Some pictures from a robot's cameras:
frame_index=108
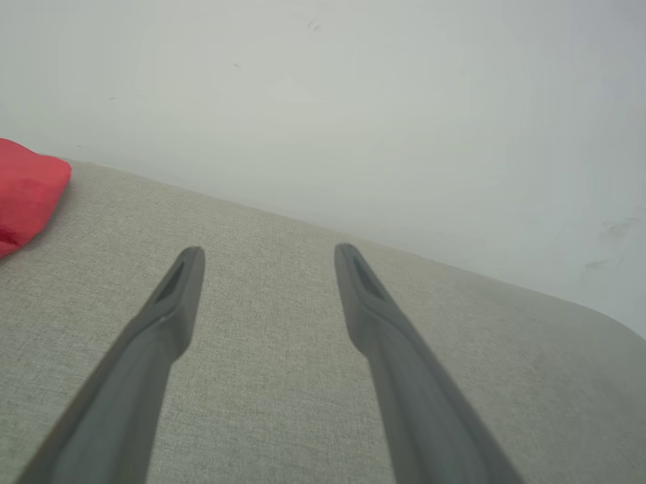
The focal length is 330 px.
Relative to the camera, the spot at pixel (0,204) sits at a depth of 22.5 centimeters.
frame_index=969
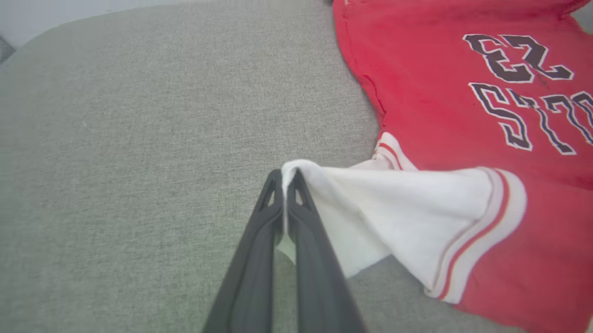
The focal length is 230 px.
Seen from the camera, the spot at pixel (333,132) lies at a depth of 16.8 centimeters.
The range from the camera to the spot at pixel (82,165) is 15.4 centimeters.
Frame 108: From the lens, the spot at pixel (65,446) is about 4.8 centimeters away.
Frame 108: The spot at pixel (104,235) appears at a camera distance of 30.5 centimeters.
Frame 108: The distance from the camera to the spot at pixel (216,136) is 58.6 centimeters.
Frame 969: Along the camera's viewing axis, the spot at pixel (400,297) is 11.9 centimeters out.
